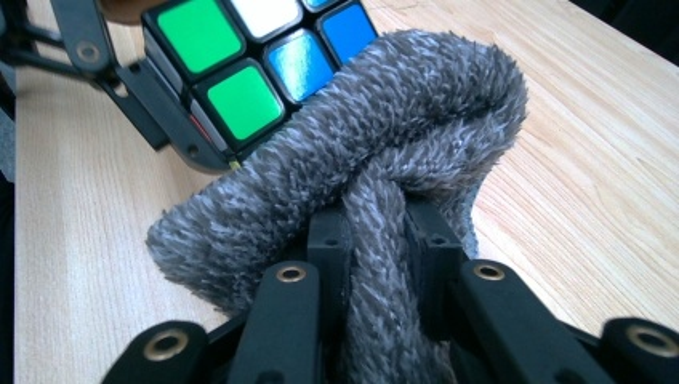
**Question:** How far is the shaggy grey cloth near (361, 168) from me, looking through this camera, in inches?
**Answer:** 3.5

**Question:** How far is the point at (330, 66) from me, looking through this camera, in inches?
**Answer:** 5.5

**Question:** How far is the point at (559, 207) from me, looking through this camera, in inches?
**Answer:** 9.4

